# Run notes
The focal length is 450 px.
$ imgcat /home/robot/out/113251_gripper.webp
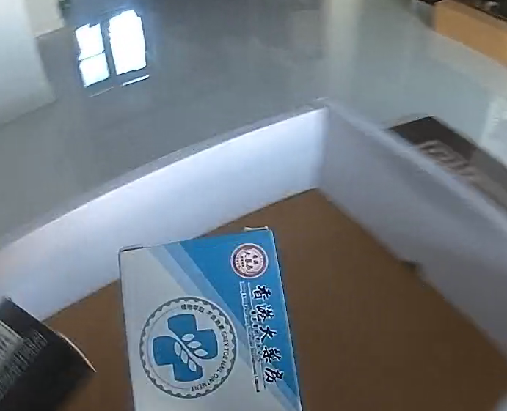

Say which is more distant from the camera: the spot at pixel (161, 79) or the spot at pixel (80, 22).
That's the spot at pixel (80, 22).
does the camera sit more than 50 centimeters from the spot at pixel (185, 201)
no
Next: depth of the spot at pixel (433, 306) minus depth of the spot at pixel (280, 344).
The gap is 23.8 centimeters.
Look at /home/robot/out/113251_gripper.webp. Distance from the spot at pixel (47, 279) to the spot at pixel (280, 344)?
Just about 28.2 centimeters.
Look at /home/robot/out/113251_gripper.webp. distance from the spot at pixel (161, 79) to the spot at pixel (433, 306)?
~205.8 centimeters
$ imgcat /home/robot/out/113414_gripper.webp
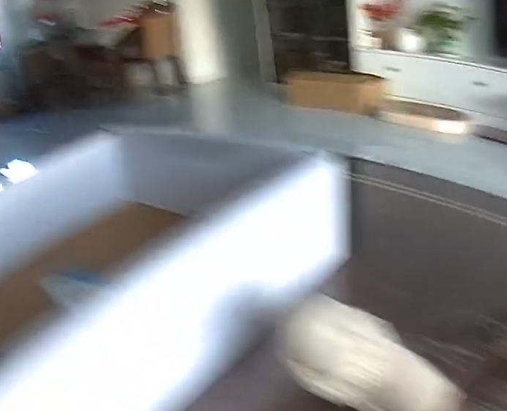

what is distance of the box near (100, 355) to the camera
Around 21.8 centimeters.
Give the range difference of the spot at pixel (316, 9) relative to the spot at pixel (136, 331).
by 296.2 centimeters
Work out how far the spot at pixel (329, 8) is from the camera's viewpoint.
312.3 centimeters from the camera.
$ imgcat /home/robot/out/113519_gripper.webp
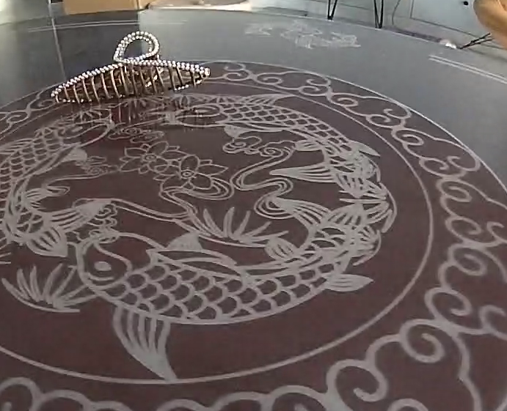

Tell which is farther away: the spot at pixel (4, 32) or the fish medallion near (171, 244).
Farther: the spot at pixel (4, 32)
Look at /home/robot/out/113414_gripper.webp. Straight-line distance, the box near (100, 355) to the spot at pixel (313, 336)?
My estimate is 11.9 centimeters.
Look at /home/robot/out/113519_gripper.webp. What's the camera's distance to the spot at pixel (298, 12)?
Its depth is about 259.8 centimeters.
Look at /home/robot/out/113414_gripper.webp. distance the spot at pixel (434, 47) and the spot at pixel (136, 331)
Just about 303.6 centimeters.
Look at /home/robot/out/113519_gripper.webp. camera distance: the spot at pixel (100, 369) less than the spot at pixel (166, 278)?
yes
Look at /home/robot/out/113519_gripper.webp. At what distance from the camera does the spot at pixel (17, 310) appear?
The spot at pixel (17, 310) sits about 15.2 centimeters away.
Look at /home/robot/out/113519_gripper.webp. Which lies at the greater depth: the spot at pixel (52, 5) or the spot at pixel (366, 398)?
The spot at pixel (52, 5), it's more distant.
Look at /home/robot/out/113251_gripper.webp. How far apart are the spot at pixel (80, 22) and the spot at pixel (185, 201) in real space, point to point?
~328.7 centimeters
